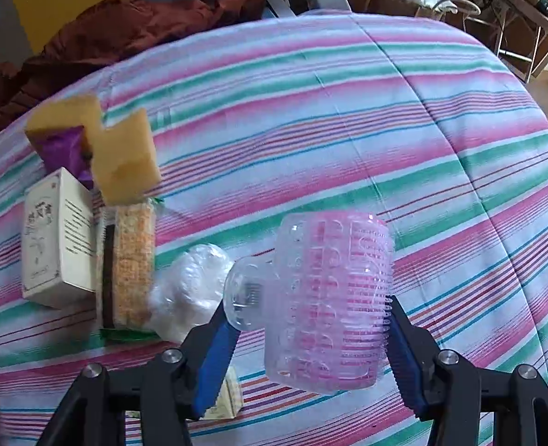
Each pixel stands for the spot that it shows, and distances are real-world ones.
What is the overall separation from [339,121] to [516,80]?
0.351 meters

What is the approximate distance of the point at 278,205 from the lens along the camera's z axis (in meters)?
0.226

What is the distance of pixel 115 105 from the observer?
281mm

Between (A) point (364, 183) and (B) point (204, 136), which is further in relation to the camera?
(B) point (204, 136)

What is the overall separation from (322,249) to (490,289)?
0.637ft

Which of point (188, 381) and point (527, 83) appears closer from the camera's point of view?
point (188, 381)

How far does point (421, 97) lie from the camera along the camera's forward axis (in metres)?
0.267

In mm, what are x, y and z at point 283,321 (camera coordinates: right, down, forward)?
(3, 34, 95)

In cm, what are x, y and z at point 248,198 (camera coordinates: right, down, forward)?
(-2.1, -1.9, 23.0)

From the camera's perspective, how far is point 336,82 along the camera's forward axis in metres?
0.275

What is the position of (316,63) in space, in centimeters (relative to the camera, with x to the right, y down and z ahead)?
(4.4, -18.1, 28.8)

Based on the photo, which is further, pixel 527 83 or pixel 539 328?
pixel 527 83

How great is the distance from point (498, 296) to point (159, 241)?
0.955 ft

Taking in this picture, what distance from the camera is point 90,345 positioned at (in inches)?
7.42

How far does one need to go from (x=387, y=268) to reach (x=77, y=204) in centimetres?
23.0

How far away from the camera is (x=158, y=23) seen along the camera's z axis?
14.75 inches

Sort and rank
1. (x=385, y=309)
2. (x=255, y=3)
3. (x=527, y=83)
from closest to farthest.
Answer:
1. (x=385, y=309)
2. (x=255, y=3)
3. (x=527, y=83)

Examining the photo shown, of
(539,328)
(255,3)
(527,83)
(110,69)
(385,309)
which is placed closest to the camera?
(385,309)

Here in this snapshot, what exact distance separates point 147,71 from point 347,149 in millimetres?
265

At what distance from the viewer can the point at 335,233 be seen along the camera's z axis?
9.8 centimetres

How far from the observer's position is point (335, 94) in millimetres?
268

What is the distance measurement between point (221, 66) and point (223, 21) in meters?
0.213

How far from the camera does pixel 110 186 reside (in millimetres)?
212
